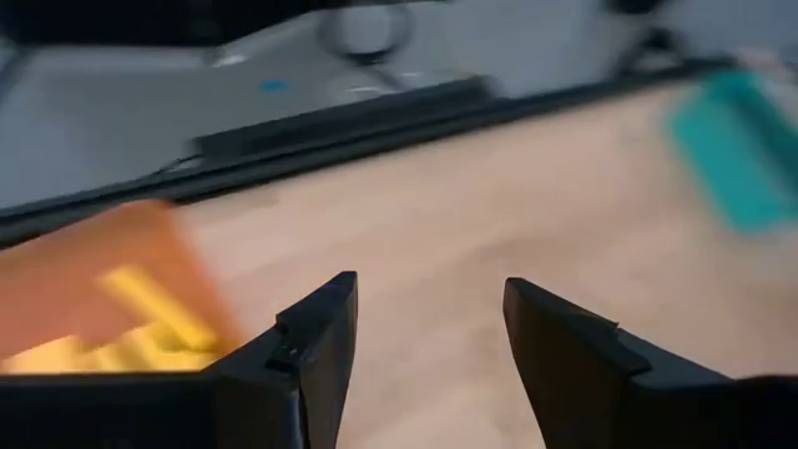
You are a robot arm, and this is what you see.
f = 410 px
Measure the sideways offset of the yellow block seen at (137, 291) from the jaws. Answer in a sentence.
The arm's lateral step to align the jaws with the yellow block seen at (137, 291) is 19.2 centimeters to the left.
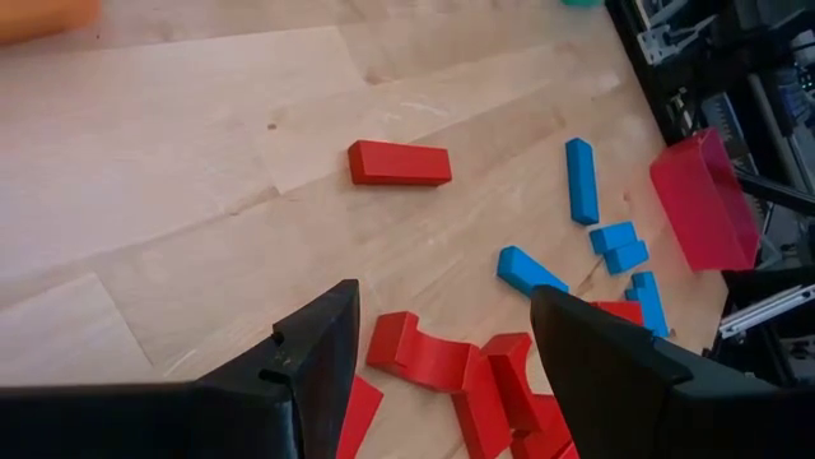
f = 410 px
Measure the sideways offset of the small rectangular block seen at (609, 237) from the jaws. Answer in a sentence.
The arm's lateral step to align the jaws with the small rectangular block seen at (609, 237) is 19.8 centimeters to the right.
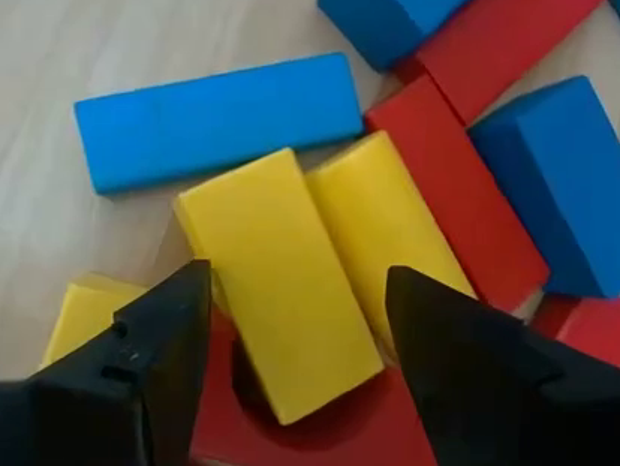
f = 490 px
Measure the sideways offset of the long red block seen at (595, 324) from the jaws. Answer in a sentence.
The arm's lateral step to align the jaws with the long red block seen at (595, 324) is 9.6 centimeters to the right.
